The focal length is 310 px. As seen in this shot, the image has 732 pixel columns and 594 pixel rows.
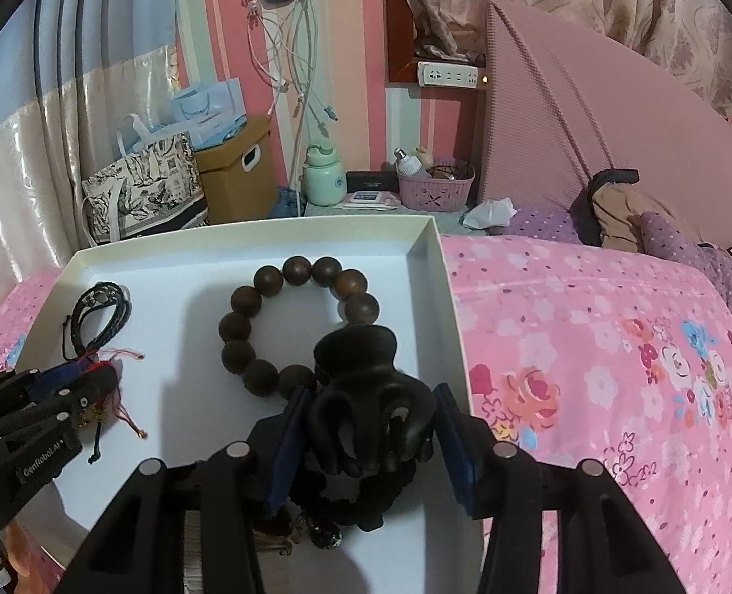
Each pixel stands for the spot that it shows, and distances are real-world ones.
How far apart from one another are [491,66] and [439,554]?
2.515ft

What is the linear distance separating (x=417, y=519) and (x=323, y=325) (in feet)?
0.382

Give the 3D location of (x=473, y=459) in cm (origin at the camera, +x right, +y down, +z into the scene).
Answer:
(2.9, 4.3, 7.1)

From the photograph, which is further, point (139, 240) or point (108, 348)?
point (139, 240)

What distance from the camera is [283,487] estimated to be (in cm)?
7.2

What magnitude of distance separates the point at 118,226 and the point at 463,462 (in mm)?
582

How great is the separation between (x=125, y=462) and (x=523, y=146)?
2.689 ft

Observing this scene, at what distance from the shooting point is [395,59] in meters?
0.581

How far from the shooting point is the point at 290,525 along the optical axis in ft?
0.313

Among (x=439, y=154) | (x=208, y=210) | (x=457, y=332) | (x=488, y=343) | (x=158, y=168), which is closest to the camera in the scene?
(x=457, y=332)

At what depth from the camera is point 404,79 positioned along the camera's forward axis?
616mm

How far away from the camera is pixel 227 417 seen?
142 mm

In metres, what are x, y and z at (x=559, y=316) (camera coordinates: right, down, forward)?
(0.122, 0.011, 0.168)

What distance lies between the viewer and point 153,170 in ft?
1.307

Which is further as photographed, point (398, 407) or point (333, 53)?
point (333, 53)

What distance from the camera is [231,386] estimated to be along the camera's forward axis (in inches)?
6.05

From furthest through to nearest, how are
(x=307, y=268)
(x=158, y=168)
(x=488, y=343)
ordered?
(x=158, y=168), (x=307, y=268), (x=488, y=343)

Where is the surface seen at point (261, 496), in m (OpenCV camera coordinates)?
(-0.026, 0.049, 0.062)

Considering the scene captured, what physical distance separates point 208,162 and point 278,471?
0.625m

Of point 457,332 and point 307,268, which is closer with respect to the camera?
point 457,332

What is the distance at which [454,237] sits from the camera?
0.740ft

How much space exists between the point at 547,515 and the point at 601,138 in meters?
0.845

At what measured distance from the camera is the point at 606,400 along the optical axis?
0.129m
